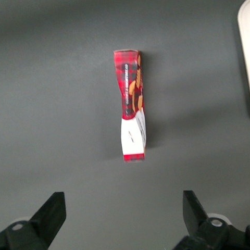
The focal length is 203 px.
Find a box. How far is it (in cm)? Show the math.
Pixel: (131, 104)
Endpoints: (126, 50), (135, 160)
Size in pixels = √((135 - 126)² + (160 - 50)²) = 110 px
Real size ≈ 20.6 cm
Distance from the camera = focal length × real size / size in pixels = 203 × 20.6 / 110 = 38.0 cm
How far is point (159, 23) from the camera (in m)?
0.41
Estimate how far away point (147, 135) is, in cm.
48.7
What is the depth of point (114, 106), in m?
0.47
